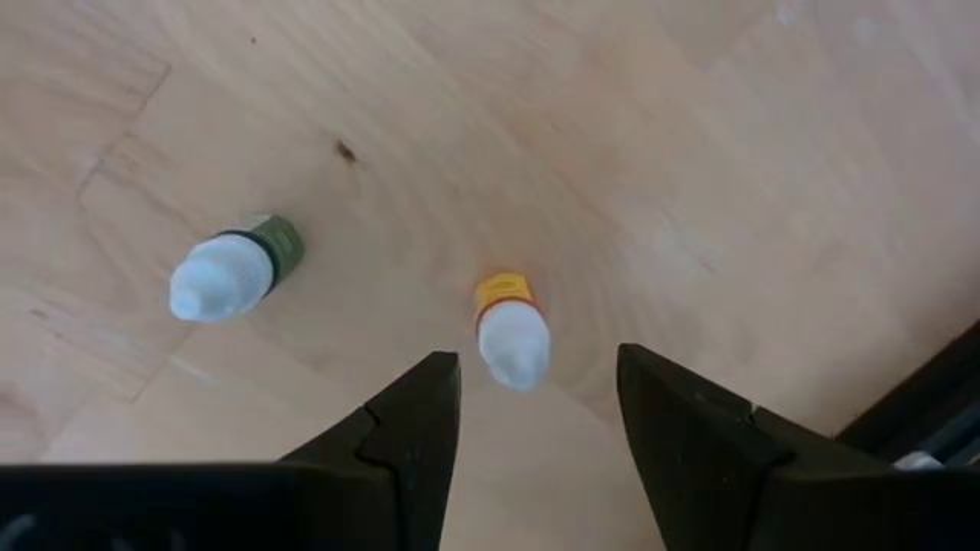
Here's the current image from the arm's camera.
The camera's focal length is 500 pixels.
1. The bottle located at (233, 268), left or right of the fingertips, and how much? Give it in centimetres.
6.7 cm to the left.
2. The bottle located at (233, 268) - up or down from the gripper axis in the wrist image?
Shift up, then it points at the bottle located at (233, 268).
